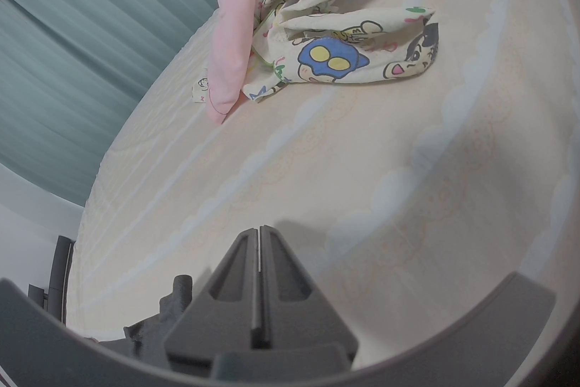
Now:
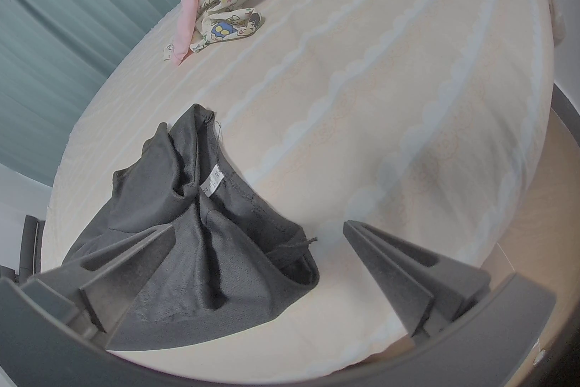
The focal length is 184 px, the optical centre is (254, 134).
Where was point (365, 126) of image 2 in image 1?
out of view
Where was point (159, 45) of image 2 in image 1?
[189, 72]
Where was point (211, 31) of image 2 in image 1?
[297, 59]
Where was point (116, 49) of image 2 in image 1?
[147, 72]
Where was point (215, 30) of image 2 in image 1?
[310, 57]
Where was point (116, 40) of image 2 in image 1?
[146, 62]
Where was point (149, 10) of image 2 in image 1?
[179, 28]
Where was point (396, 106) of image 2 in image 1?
out of view
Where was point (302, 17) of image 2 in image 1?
[529, 59]
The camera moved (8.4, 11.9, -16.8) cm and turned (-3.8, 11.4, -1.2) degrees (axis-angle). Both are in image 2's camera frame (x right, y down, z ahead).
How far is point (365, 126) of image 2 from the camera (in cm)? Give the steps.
Match in image 1: out of view, so can't triangulate
Estimated depth: about 12.3 cm
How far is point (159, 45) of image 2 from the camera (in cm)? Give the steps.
Match in image 1: (189, 72)
Lens distortion: too large to triangulate
Estimated depth: about 56.3 cm
